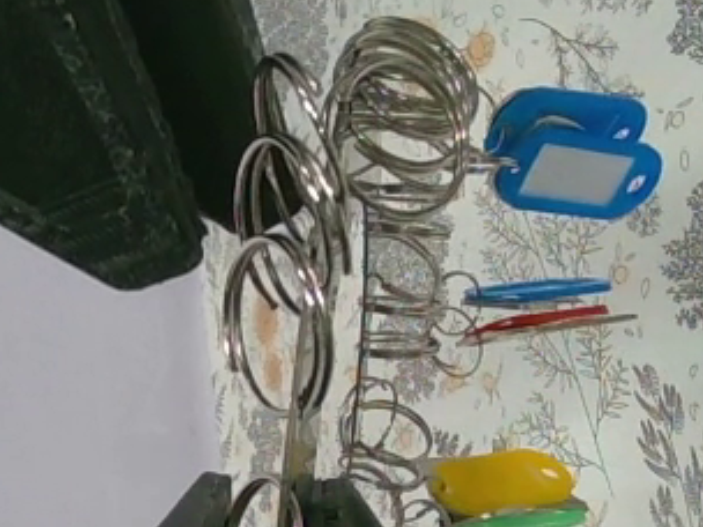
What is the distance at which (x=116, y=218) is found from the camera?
96 millimetres

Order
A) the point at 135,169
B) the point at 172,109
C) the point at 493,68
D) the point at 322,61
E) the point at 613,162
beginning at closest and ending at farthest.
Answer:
1. the point at 135,169
2. the point at 172,109
3. the point at 613,162
4. the point at 493,68
5. the point at 322,61

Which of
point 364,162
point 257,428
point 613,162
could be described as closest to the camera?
point 364,162

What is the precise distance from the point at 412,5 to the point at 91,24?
1.465 feet

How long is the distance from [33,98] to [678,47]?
32.2 cm

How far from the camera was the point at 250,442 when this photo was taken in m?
0.68

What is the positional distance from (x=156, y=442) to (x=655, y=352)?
48.5 centimetres

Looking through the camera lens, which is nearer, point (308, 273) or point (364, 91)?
point (308, 273)

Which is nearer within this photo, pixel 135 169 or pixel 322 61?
pixel 135 169

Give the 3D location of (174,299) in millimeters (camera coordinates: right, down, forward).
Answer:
(-157, 32, 793)

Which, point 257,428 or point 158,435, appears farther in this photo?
point 158,435

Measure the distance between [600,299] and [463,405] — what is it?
106mm

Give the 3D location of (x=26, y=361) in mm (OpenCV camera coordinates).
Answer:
(-263, 79, 707)

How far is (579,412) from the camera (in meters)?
0.40

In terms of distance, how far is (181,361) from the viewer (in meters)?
0.78

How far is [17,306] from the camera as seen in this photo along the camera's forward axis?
2.353 feet

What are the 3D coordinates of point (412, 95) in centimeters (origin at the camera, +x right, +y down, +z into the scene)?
(0.9, -2.5, 14.3)

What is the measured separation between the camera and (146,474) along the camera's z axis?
727 millimetres

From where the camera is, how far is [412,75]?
0.468 feet

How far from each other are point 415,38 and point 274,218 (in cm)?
4.2

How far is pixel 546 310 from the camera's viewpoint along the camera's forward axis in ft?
1.37

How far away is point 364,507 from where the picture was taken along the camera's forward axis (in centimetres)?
12.1

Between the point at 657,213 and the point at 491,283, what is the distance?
0.339ft
